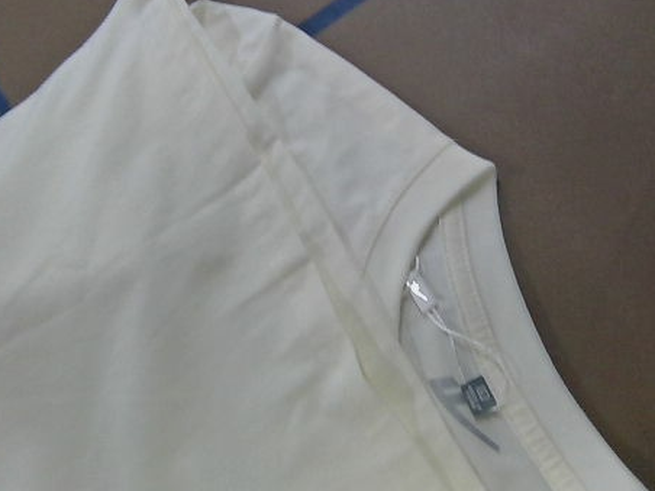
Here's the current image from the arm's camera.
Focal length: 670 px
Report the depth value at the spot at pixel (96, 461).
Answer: ~33.0 cm.
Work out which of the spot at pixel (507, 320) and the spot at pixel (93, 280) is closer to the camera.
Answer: The spot at pixel (507, 320).
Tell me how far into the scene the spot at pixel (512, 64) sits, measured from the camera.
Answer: ~29.5 cm.
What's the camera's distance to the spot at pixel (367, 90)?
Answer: ~31.4 cm.
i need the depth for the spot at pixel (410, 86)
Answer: ~30.9 cm.
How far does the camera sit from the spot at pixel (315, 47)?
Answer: ~32.4 cm.
